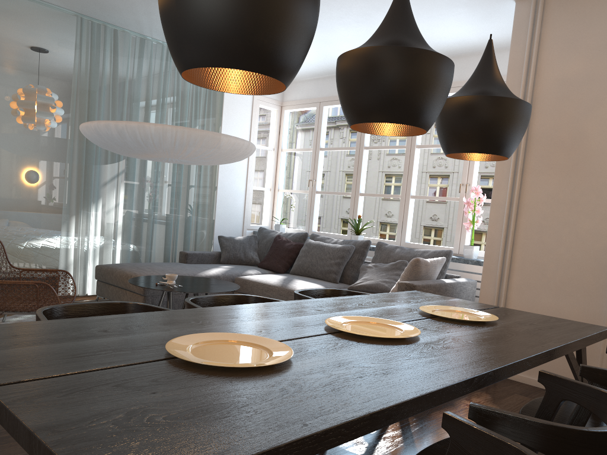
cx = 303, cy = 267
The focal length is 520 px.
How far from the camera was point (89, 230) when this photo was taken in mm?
5315

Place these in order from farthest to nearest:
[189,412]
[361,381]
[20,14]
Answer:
[20,14]
[361,381]
[189,412]

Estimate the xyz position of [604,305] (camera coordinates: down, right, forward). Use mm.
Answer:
(255, 1998, 3474)

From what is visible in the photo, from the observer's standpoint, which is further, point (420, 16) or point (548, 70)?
point (420, 16)

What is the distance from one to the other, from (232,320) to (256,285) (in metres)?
3.12

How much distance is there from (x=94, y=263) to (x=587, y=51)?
4698mm

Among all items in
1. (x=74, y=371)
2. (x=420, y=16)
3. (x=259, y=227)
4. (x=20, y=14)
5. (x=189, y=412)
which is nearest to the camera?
(x=189, y=412)

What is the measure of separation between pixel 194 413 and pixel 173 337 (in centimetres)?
60

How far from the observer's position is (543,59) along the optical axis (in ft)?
12.2

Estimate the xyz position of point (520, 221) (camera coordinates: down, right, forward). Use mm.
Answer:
(-331, 1597, 3853)

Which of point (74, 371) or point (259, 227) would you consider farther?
point (259, 227)

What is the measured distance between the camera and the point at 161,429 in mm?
944

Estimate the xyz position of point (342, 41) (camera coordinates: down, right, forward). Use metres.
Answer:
(-2.20, 0.38, 5.10)

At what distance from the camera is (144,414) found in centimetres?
100

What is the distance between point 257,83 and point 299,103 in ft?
17.8

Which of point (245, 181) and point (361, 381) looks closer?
point (361, 381)

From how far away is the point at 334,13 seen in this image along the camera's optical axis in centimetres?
442

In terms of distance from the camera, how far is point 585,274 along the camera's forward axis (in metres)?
3.55

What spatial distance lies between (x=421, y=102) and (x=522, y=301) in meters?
2.59

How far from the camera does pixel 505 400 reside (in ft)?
11.2

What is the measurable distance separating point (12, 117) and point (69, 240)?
4.02 feet

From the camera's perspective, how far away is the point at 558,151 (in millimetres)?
3667

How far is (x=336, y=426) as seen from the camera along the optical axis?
3.40 feet
